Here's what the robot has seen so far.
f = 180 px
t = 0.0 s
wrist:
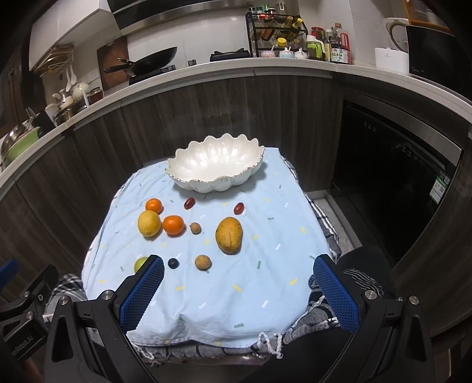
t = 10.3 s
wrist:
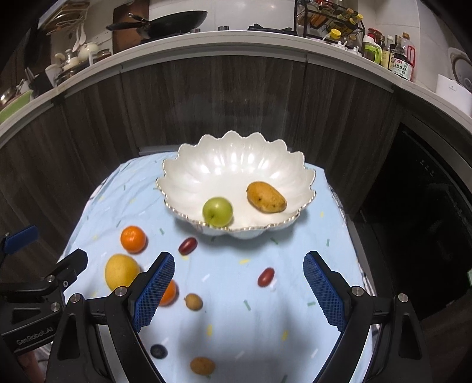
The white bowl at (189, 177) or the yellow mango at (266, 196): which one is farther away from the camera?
the white bowl
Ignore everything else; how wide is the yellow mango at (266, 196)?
4.9 cm
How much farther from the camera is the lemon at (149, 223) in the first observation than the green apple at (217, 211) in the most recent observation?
7.8 cm
